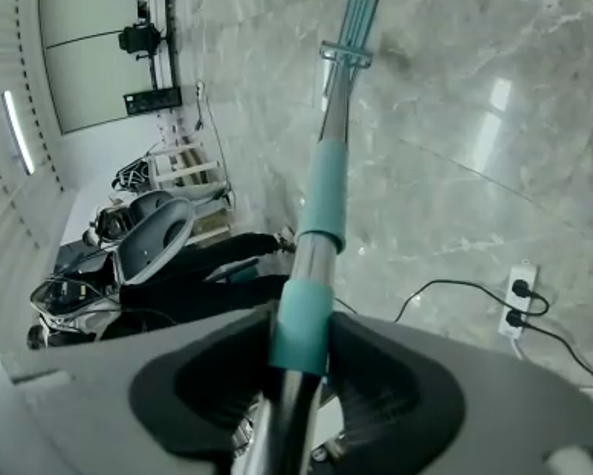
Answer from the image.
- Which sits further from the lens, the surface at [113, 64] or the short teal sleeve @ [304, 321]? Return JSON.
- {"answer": "surface at [113, 64]"}
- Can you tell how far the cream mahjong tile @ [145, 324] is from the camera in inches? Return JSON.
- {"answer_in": null}
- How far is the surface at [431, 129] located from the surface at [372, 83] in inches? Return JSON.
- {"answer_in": 9.4}
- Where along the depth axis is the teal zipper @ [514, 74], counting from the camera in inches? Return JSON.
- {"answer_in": null}
